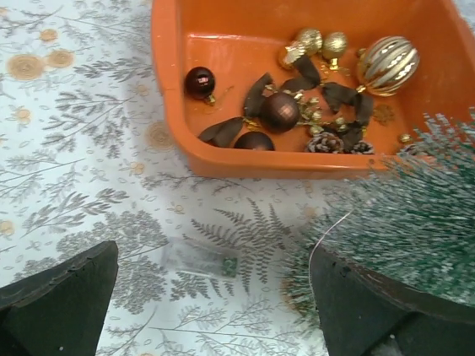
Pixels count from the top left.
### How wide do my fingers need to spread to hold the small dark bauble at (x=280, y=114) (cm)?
Approx. 4.7 centimetres

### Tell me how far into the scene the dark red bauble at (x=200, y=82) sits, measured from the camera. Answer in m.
Approx. 0.387 metres

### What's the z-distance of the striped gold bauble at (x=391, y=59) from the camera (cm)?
Approx. 41.9 centimetres

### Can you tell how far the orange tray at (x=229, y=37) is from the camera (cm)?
Approx. 45.8 centimetres

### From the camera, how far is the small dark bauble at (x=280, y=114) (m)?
Approx. 0.384 metres

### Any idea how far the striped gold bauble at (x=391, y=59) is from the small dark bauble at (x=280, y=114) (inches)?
Approx. 6.9 inches

